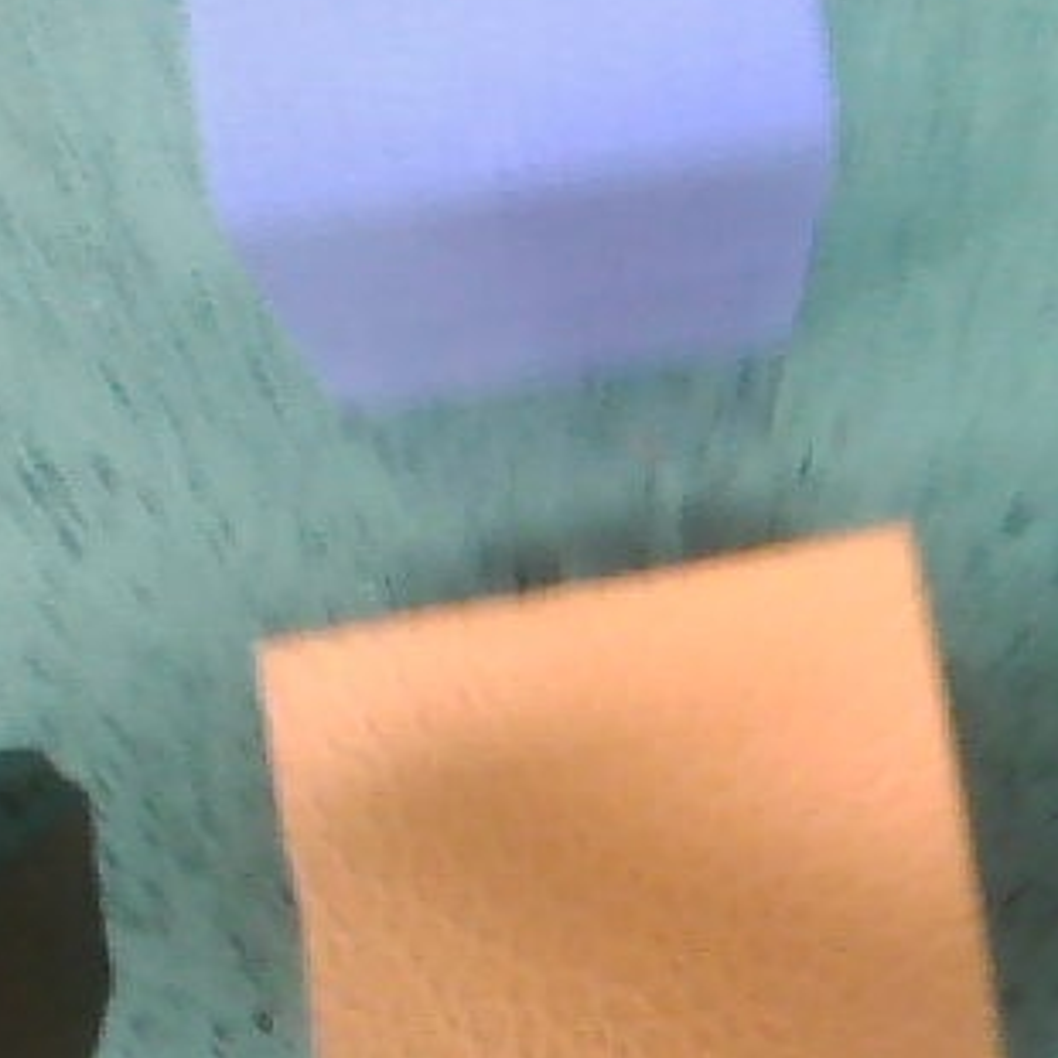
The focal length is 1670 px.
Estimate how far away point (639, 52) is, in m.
0.164
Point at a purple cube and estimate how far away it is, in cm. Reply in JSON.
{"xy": [513, 76], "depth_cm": 16.3}
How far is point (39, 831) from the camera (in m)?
0.090
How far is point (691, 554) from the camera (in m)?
0.214
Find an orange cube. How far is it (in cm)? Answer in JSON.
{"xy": [656, 1015], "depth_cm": 14.2}
